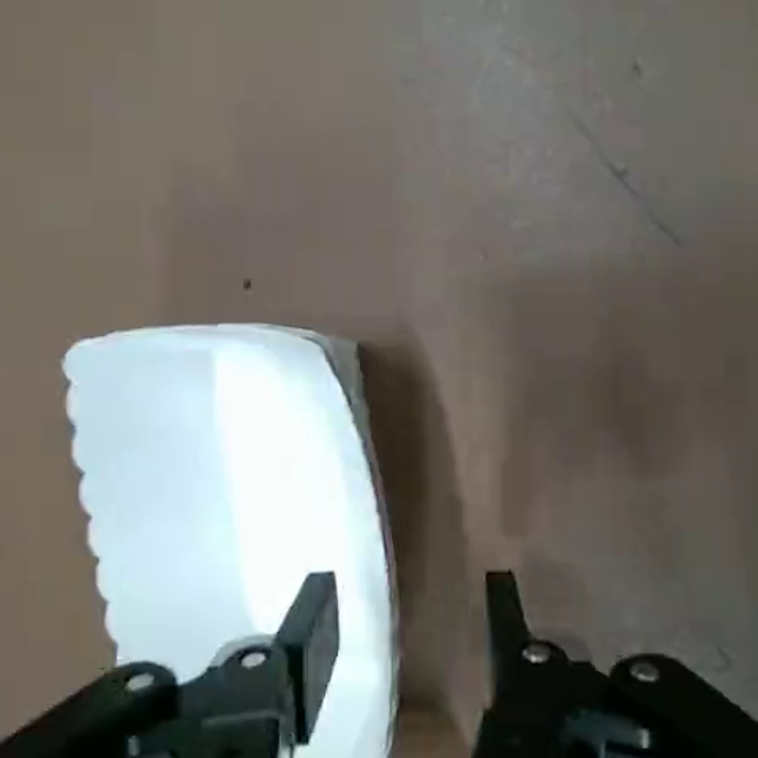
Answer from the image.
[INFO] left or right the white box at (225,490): left
